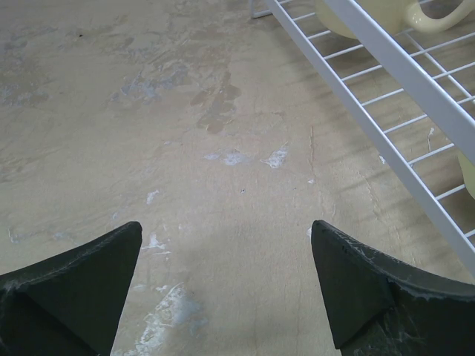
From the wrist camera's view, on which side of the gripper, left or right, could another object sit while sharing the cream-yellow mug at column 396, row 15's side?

right

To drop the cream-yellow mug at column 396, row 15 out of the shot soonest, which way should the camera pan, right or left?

left

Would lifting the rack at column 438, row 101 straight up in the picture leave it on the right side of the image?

yes

